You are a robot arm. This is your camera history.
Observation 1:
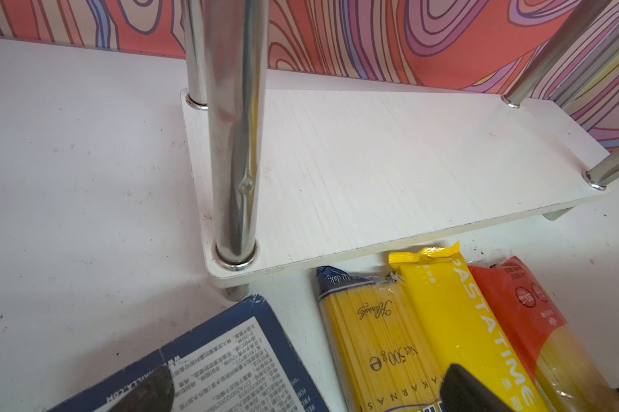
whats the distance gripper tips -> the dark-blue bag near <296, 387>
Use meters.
0.06m.
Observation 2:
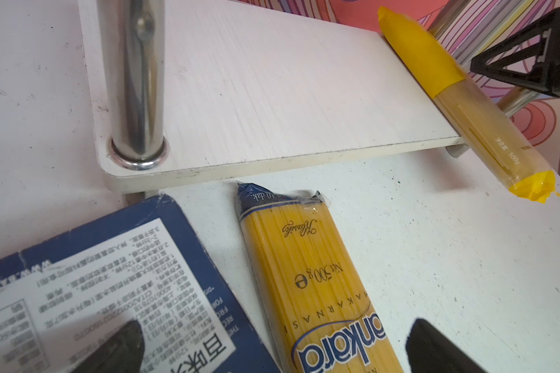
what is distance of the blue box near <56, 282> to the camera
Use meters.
0.10m.
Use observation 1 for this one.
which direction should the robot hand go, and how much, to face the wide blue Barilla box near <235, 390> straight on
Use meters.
0.04m left / 0.04m down.
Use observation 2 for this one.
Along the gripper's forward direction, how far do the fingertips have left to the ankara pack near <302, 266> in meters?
0.09m.
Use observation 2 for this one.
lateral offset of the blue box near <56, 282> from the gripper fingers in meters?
0.08m left.
